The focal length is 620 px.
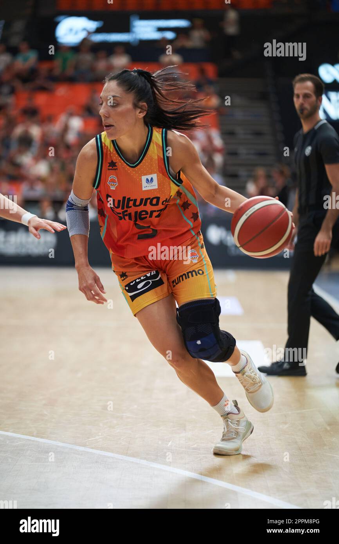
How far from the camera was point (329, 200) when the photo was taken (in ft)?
15.1

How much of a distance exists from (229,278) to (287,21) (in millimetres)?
9686

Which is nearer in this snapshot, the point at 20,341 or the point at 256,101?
the point at 20,341

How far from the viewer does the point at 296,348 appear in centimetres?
485

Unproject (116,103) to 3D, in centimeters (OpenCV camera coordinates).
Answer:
(-26, -83, 305)

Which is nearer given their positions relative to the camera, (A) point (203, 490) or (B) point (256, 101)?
(A) point (203, 490)

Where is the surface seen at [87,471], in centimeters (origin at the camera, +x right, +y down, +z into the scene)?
(-41, 98, 303)

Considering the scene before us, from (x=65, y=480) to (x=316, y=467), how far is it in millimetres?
1239

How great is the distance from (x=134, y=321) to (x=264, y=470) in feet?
14.2

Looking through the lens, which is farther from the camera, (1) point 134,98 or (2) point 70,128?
(2) point 70,128

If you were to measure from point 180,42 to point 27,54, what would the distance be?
410 centimetres

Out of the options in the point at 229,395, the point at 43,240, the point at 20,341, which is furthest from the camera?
the point at 43,240

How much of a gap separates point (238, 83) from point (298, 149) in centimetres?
1288

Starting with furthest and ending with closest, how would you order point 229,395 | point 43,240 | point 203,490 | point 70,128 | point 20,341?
point 70,128
point 43,240
point 20,341
point 229,395
point 203,490

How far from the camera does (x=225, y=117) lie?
54.7 ft

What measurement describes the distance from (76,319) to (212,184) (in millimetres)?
4251

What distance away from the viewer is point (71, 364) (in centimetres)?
523

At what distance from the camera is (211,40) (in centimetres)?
1723

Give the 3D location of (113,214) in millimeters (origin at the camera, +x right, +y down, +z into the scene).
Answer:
(-297, -305, 3258)

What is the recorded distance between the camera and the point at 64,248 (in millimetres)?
12031

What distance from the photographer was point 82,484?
287cm

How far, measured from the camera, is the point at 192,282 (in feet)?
10.6
